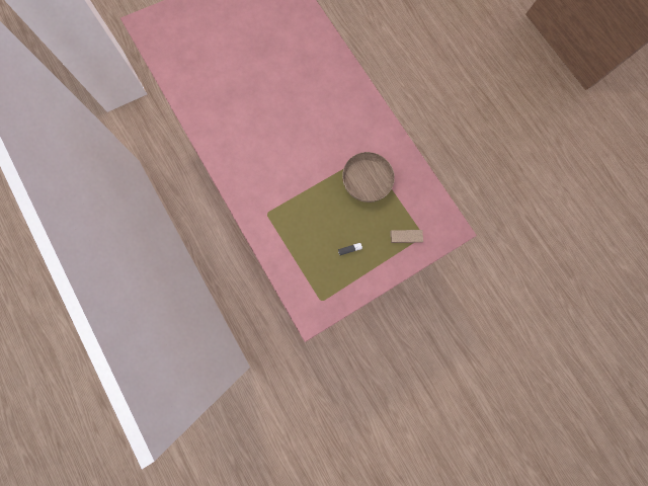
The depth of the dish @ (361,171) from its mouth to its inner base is 30 mm.
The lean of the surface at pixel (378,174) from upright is 90°.
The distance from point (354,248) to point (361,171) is 234 mm.
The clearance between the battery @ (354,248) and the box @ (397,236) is 87 mm.
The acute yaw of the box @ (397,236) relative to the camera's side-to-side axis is 1°.
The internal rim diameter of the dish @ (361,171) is 146 mm.
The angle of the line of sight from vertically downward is 13°.
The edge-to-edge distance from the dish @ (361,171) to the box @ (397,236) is 91 mm.
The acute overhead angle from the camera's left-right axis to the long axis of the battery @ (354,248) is 18°.
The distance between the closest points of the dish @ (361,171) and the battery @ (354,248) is 117 mm.
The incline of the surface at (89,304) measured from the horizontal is 90°.
